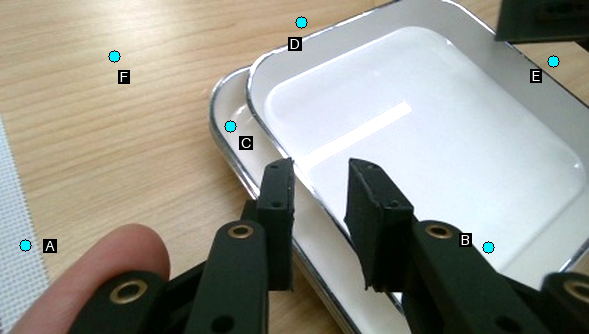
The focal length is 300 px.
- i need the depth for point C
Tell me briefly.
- Somewhere near 14.8 cm.
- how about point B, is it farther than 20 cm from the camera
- Nope.
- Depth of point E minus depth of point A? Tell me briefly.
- About 17.1 cm further away.
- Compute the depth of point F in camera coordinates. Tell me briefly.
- 16.6 cm, roughly.
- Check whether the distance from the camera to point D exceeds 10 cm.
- Yep.
